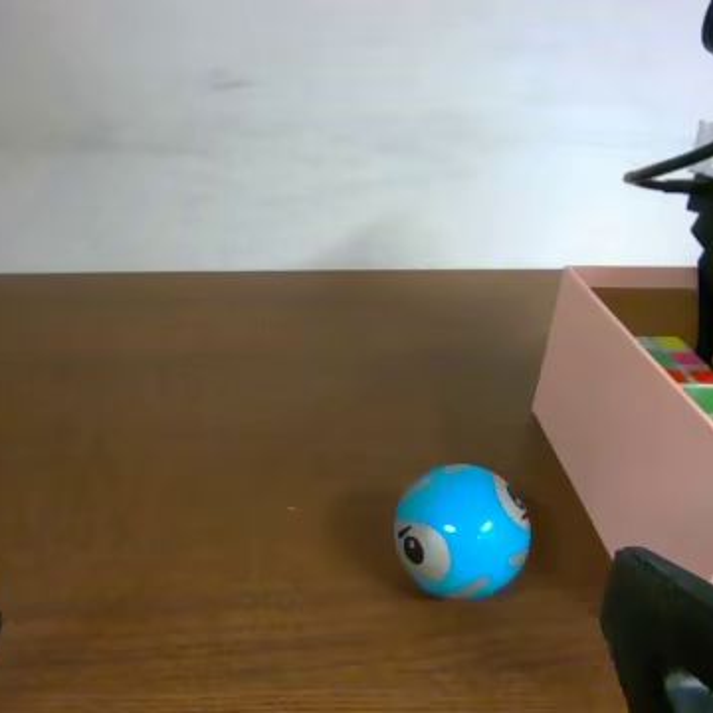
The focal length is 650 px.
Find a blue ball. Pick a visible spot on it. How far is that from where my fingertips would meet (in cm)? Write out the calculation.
Where the fingertips would meet: pixel (298, 586), depth ≈ 9.5 cm
Blue ball: pixel (464, 525), depth ≈ 26.5 cm
Ahead = object depth - fingertip depth = 26.5 - 9.5 = 17.0 cm
Right of the fingertips ≈ 6.6 cm
Down from the fingertips ≈ 3.5 cm
Total distance = √(ahead² + right² + down²) = √(17.0² + 6.6² + 3.5²) = 18.6 cm
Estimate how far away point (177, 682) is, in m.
0.258
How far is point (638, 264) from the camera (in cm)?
64.1
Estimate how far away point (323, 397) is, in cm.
43.7
